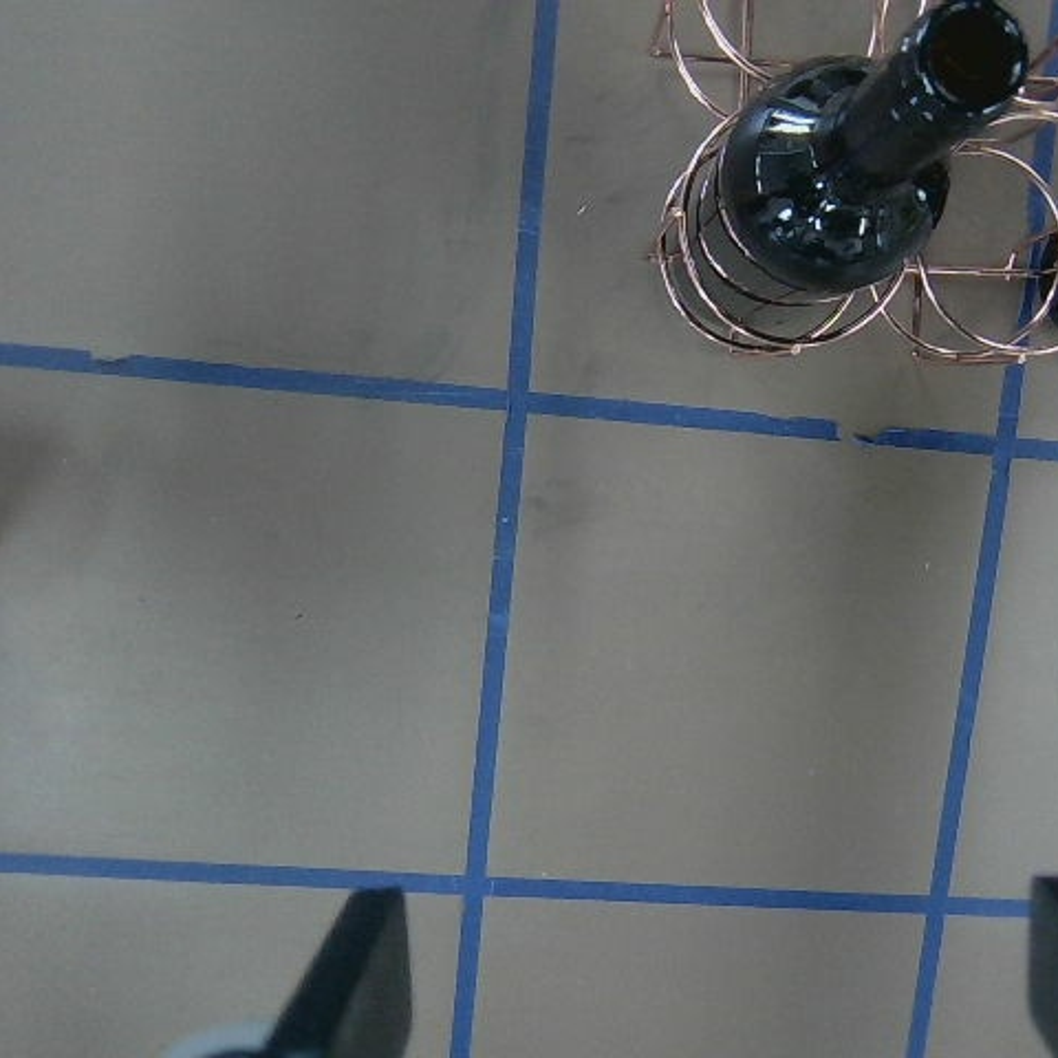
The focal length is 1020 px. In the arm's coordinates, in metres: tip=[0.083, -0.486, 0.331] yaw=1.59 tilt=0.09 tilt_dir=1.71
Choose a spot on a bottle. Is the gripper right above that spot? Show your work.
Bottle: at (829, 186)
Going straight down, the gripper lands at: (604, 594)
Offset right in the image ≈ 0.058 m
Offset up in the image ≈ 0.146 m
Image right, in the arm's axes = (cos(yaw), sin(yaw)) = (cos(1.59), sin(1.59)) = (-0.019, 1.000)
Image up, in the arm's axes = (-sin(yaw), cos(yaw)) = (-1.000, -0.019)
Move = offset right · image right + offset up · image up = 0.058 · (-0.019, 1.000) + 0.146 · (-1.000, -0.019) = (-0.147, 0.055) m
Target = tip + move = (0.083, -0.486) + (-0.147, 0.055) = (-0.064, -0.431) m
Distance to move = √((-0.147)² + 0.055²) = 0.157 m
Lined up (within 0.02 m)? 0.157 ≥ 0.02, so no
